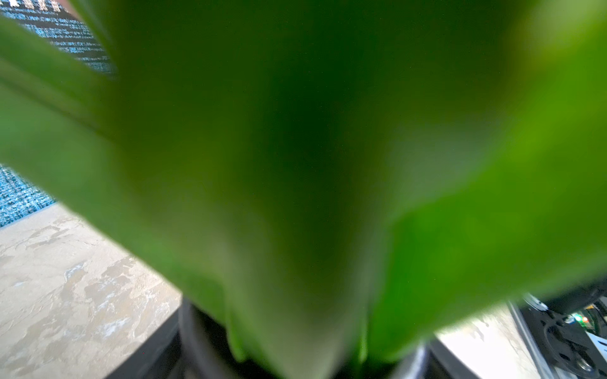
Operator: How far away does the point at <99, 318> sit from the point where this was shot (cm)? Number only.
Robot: 23.2
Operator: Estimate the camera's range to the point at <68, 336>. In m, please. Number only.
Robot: 0.216
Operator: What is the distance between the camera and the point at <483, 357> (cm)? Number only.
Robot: 25.6
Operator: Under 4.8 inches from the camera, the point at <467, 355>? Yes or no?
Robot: no
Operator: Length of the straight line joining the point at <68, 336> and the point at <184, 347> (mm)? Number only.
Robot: 269
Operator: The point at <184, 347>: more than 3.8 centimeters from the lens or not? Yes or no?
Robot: yes
